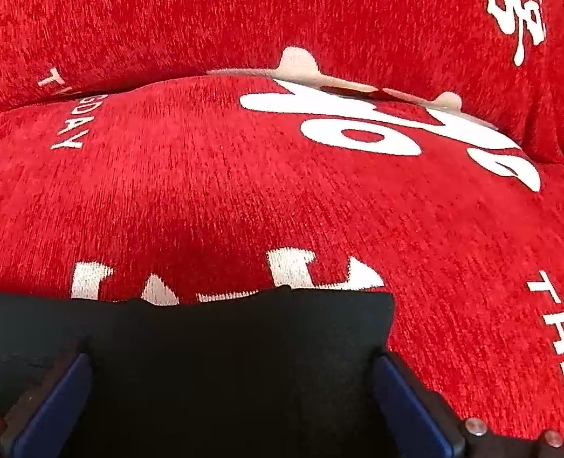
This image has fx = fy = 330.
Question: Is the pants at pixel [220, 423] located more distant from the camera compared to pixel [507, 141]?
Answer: no

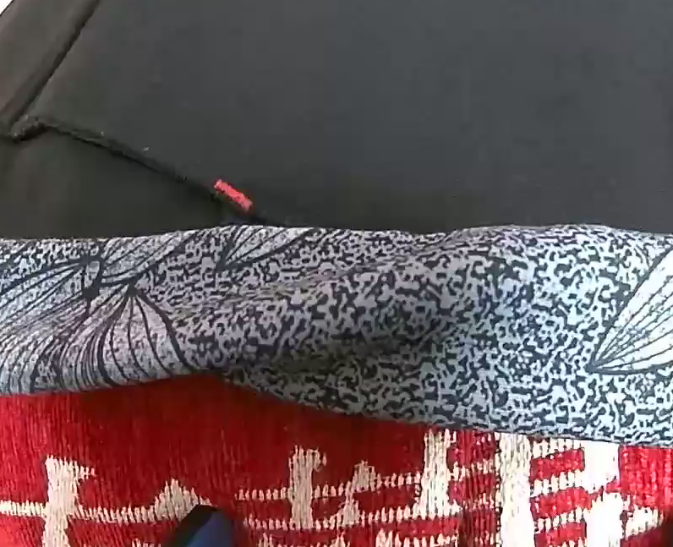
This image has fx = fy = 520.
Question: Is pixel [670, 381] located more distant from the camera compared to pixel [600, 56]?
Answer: no

